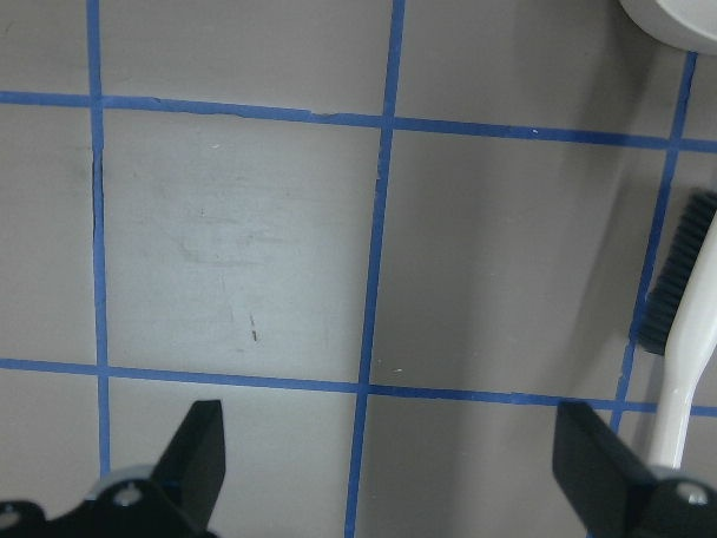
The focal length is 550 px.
Operator: If the gripper were to line up with the brush at (678, 323), would it shift left or right?
Robot: right
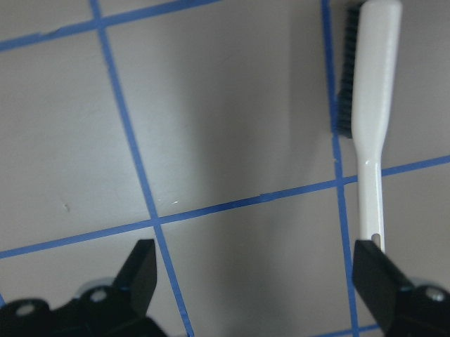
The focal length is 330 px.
Operator: If the gripper were to line up with the brush at (373, 28), would it shift left or right?
Robot: right
